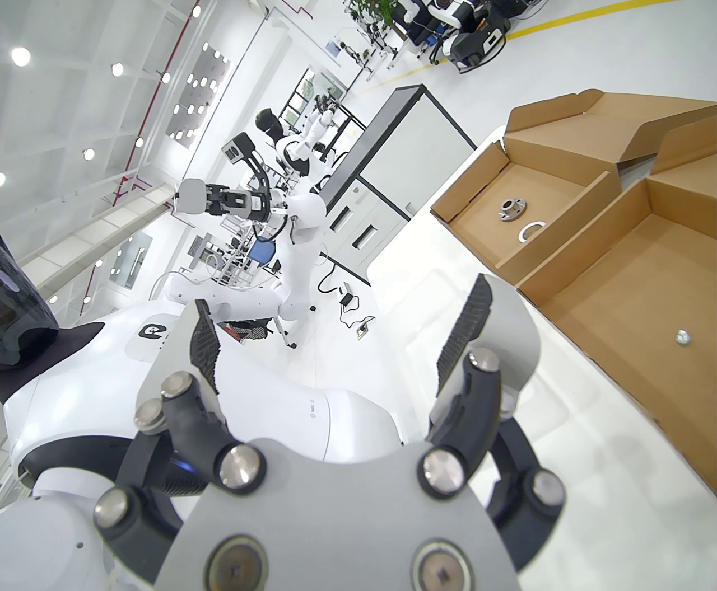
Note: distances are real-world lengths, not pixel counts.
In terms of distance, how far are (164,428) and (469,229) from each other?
0.688 metres

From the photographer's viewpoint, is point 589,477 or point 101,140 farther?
point 101,140

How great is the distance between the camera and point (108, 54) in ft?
12.700

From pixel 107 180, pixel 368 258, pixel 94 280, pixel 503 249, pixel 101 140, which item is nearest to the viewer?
pixel 503 249

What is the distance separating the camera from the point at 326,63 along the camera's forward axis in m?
4.733

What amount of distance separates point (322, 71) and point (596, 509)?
20.767ft

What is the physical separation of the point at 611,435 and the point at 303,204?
594mm

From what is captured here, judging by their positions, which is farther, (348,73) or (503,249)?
(348,73)

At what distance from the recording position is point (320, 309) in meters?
3.291

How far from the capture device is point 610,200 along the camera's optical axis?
1.256 ft

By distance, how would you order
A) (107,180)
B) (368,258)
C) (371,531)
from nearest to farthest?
1. (371,531)
2. (368,258)
3. (107,180)

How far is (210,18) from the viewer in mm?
4589

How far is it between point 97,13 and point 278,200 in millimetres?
5785

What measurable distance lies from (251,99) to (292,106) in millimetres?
836

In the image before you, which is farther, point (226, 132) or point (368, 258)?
point (226, 132)

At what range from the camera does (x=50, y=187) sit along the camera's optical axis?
4154 mm

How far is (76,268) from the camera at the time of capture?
4.345 metres

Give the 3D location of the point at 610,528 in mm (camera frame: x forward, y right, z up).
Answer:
(237, 276, -248)

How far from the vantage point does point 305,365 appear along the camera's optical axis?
118.12 inches

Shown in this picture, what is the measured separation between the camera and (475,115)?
228.3 cm

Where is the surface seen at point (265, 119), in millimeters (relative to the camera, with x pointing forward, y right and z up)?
(1893, -560, 1201)

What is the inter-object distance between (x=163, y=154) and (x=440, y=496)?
751.9cm

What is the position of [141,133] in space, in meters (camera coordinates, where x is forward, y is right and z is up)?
(5.389, -4.168, 3.195)
